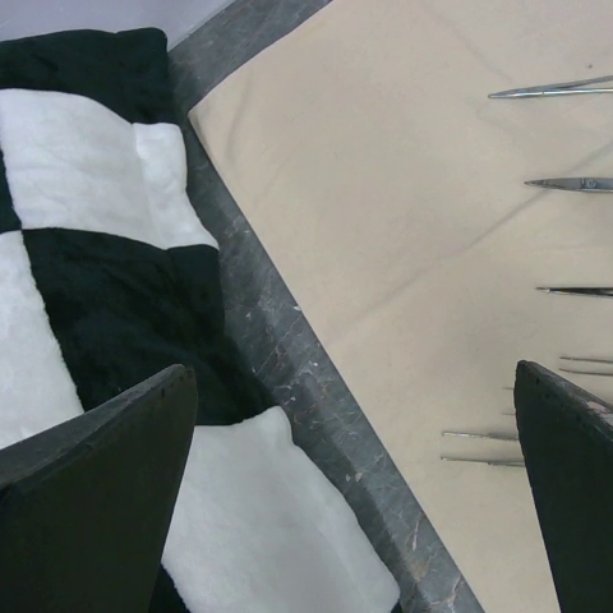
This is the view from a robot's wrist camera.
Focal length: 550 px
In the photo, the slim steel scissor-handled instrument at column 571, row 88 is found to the right of the gripper.
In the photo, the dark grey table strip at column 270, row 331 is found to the left of the gripper.
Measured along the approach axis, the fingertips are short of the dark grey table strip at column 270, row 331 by 19.3 cm.
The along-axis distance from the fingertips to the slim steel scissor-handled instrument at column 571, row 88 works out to 32.9 cm.
